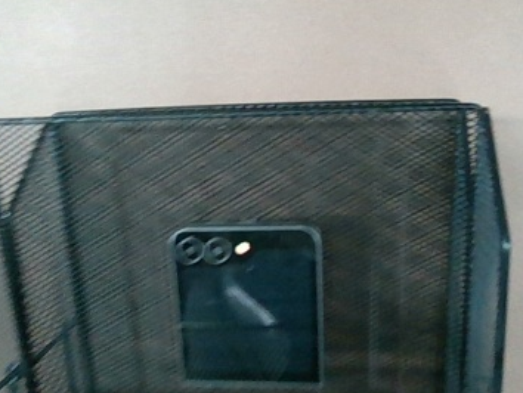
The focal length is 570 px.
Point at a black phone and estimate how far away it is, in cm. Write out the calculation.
Location: (250, 284)
Endpoints: (245, 226), (248, 383)
Size in the image = √((248 - 245)² + (383 - 226)²) = 157 px
Physical size ≈ 7.9 cm
Depth = focal length × physical size / size in the image = 570 × 7.9 / 157 = 28.7 cm
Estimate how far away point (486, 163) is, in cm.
23.7
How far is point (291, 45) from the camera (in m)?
0.321
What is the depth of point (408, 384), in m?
0.362
